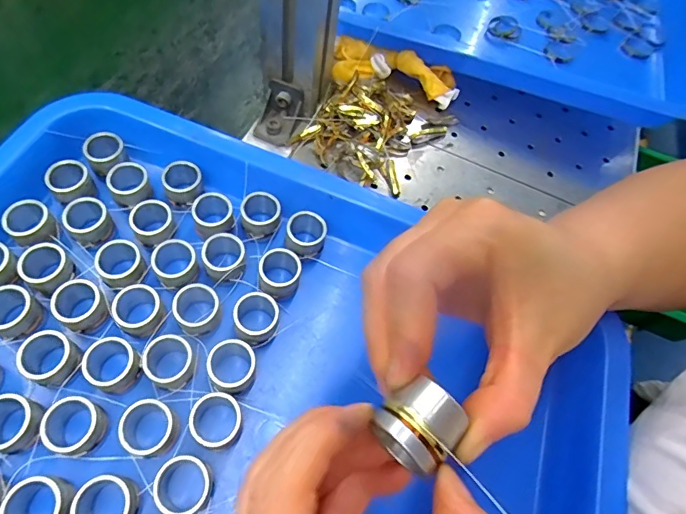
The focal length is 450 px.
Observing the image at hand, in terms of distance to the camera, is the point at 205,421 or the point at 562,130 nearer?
the point at 205,421

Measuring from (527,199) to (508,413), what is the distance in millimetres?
229

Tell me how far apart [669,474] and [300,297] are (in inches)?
7.66

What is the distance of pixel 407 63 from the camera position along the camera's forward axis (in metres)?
0.373

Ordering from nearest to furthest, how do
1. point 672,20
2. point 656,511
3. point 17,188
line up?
point 656,511, point 17,188, point 672,20

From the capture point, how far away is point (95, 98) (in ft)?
0.923

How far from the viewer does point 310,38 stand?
289 mm

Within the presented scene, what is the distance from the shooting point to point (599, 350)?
0.883ft

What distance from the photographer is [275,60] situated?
311mm

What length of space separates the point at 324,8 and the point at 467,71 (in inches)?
6.37

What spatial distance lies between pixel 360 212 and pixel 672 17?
41.0 centimetres

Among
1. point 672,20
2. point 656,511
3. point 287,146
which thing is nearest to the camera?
point 656,511

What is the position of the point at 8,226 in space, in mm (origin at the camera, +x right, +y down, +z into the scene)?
(-193, -18, 245)

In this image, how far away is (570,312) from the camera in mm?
182

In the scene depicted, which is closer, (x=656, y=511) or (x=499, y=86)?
(x=656, y=511)

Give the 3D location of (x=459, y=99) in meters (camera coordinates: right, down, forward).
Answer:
(0.097, -0.133, 0.383)

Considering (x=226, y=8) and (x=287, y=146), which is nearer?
(x=287, y=146)

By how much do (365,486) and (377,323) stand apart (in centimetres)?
5.8

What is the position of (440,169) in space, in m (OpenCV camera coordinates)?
(0.073, -0.067, 0.349)

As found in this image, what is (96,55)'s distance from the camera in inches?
14.14

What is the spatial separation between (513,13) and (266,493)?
466 mm

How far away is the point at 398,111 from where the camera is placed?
0.354m

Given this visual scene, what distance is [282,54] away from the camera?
0.305 m
